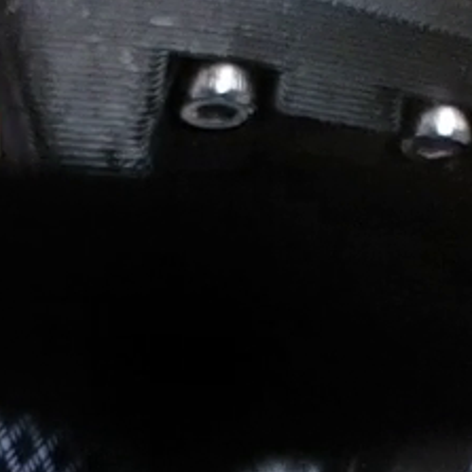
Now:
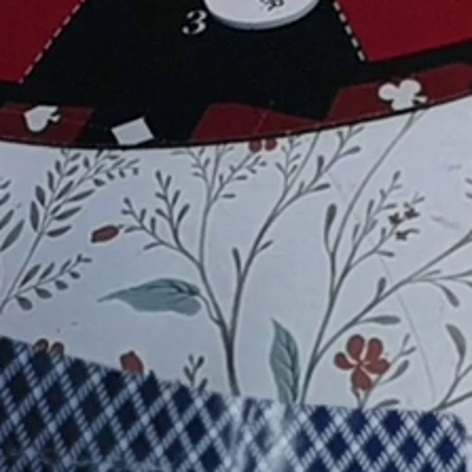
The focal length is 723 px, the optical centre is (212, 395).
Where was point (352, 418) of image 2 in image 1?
moved
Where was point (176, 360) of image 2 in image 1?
out of view
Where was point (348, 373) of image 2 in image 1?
out of view
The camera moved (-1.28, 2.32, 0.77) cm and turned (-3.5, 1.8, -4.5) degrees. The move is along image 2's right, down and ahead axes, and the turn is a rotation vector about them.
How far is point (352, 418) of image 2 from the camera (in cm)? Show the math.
In image 1: it moved, so can't triangulate
Depth by eye ≈ 7.5 cm
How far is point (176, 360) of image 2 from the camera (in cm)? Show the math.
In image 1: out of view, so can't triangulate
Depth by eye ≈ 20.8 cm
